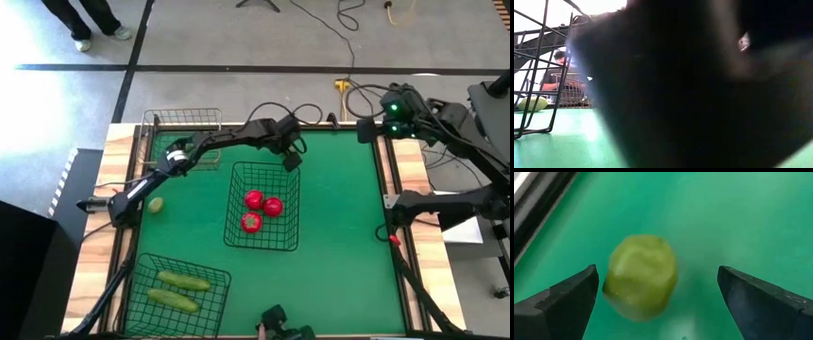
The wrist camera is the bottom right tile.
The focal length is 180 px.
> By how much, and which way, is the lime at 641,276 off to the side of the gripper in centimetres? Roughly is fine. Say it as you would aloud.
One centimetre left.
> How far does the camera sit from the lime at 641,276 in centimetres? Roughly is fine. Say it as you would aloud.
Ten centimetres.
